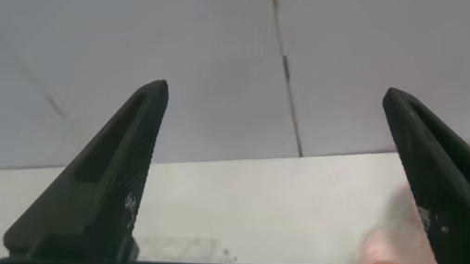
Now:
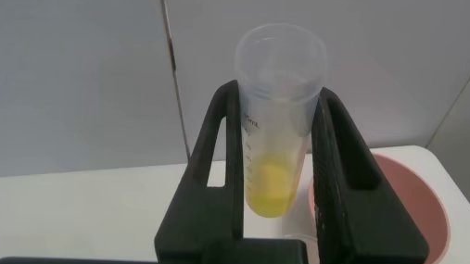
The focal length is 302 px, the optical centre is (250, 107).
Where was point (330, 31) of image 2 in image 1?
[430, 38]
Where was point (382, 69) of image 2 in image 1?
out of view
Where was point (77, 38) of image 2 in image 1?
[217, 62]
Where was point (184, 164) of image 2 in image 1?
[294, 158]
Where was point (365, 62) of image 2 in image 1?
out of view
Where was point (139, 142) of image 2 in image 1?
[259, 138]
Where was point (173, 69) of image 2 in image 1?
[287, 80]
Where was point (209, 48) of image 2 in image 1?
[316, 62]
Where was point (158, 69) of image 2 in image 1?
[275, 80]
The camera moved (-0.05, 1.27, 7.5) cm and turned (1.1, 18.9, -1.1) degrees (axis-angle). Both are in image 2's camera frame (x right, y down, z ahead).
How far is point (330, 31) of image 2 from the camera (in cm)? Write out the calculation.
In image 1: (430, 38)
Lens distortion: small
With the camera's turn undone = (430, 38) rotated by (-1.1, -18.9, 1.1) degrees = (314, 54)
Disparity in y = 54 - 31 = 23 px
Pixels from centre = 54 - 107 = -53 px
Depth = (focal length × move down - pixels from centre × move ahead) / disparity = (302 × 1.27 - (-53) × 7.5) / 23 = (383.54 - (-397.5)) / 23 = 781.04 / 23 = 34.0 cm
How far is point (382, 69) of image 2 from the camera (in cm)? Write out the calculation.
In image 1: out of view, so can't triangulate
Depth ≈ 37.8 cm
